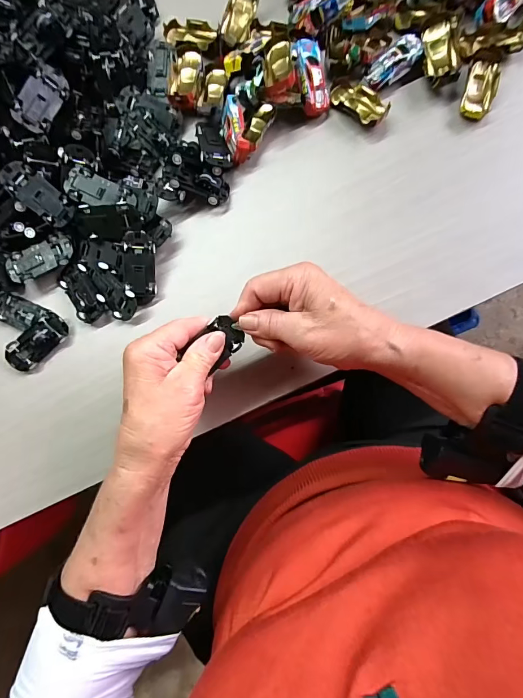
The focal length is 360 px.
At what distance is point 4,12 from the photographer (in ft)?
1.063

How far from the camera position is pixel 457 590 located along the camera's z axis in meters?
0.184

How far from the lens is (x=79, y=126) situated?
13.95 inches

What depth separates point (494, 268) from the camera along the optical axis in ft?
1.087

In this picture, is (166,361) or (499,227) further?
(499,227)

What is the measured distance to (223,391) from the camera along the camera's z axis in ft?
1.107

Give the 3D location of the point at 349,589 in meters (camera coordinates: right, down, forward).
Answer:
(0.051, 0.139, 0.209)

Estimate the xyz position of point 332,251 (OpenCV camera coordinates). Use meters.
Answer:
(0.070, -0.096, 0.354)

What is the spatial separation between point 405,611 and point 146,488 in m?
0.165

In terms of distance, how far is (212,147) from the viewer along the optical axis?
1.161ft

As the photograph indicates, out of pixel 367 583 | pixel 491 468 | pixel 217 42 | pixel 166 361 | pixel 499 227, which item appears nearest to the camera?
pixel 367 583

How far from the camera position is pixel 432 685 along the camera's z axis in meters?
0.159

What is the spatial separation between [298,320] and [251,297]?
43 millimetres

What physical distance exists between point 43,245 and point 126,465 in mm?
250

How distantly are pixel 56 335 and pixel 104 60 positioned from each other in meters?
0.269

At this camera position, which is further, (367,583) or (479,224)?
(479,224)

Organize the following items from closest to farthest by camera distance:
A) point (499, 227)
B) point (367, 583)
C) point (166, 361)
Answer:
1. point (367, 583)
2. point (166, 361)
3. point (499, 227)

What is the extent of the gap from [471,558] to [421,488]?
9.1cm

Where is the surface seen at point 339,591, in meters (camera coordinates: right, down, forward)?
(0.045, 0.141, 0.210)

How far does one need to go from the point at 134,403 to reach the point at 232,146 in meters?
0.271

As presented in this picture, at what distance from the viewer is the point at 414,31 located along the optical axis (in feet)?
1.181

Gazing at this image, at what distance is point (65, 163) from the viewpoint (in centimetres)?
34.1

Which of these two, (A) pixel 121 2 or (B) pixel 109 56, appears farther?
(A) pixel 121 2
